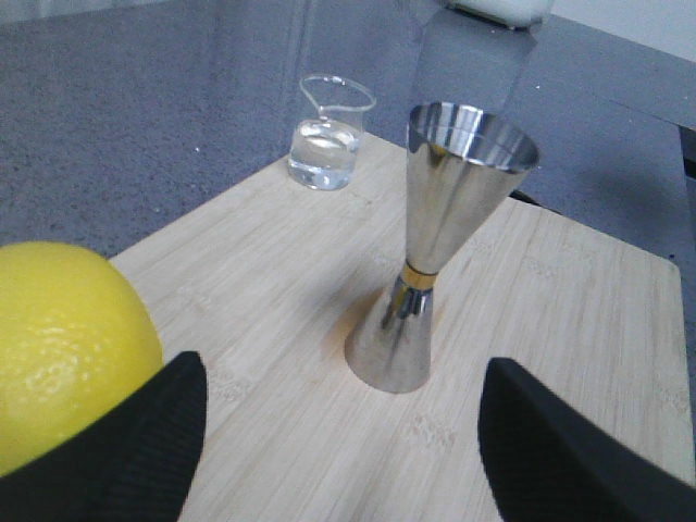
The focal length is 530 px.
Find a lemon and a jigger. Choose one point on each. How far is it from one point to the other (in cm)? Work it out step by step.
Lemon: pixel (60, 348), depth ~ 15.0 cm
Jigger: pixel (435, 245), depth ~ 20.0 cm
Gap in the image plane ~ 11.6 cm
Depth gap = 20.0 - 15.0 = 5.0 cm
Distance = sqrt(gap in the image plane**2 + depth gap**2) = sqrt(11.6**2 + 5.0**2) = 12.6 cm
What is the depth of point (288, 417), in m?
0.21
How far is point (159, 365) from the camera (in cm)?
17.2
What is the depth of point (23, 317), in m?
0.15
